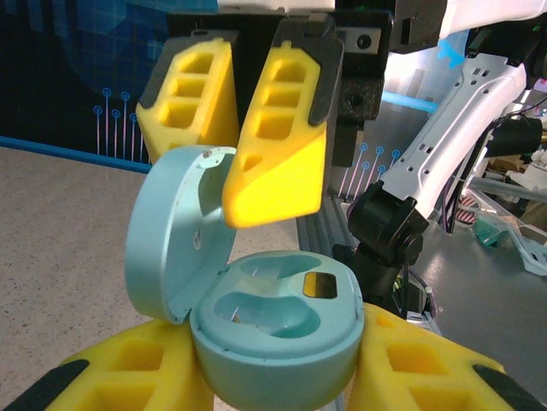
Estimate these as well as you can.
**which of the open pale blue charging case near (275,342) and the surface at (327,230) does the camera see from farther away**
the surface at (327,230)

